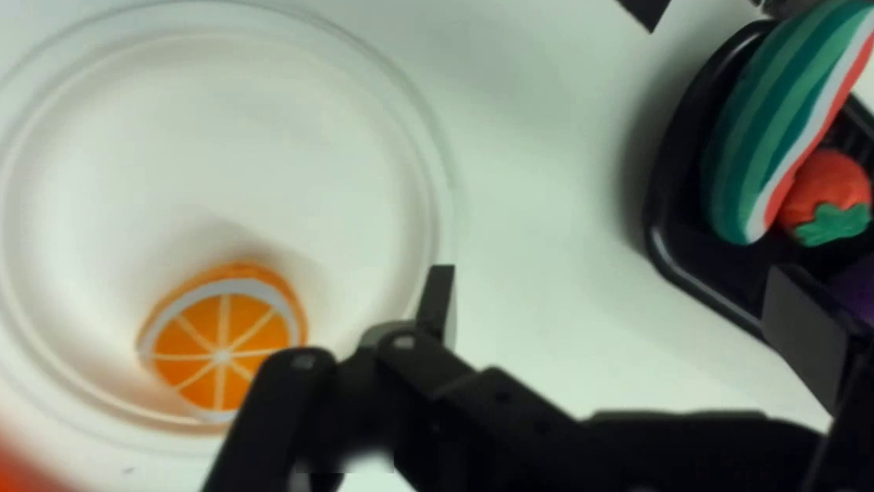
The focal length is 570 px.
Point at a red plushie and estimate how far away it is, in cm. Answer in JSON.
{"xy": [832, 183], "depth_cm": 31.5}
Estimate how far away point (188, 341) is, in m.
0.19
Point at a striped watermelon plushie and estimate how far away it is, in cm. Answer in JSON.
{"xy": [769, 125], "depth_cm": 26.6}
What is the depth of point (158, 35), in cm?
21.6
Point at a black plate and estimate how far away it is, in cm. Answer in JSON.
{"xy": [687, 274], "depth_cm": 29.7}
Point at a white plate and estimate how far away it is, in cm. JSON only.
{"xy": [231, 109], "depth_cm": 23.1}
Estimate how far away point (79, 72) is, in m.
0.21
